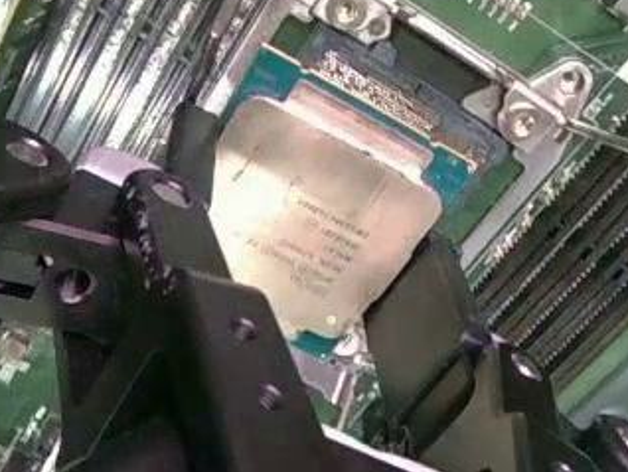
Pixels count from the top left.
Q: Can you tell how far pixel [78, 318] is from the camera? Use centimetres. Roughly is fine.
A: Maybe 11 cm.
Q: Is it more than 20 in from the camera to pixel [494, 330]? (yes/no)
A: no
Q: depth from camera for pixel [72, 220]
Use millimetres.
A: 108 mm, roughly.
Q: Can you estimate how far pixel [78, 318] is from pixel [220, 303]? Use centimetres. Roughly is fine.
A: Just about 3 cm.
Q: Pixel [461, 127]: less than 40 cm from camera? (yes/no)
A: yes
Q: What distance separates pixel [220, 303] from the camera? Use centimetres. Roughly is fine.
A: It's roughly 9 cm from the lens.
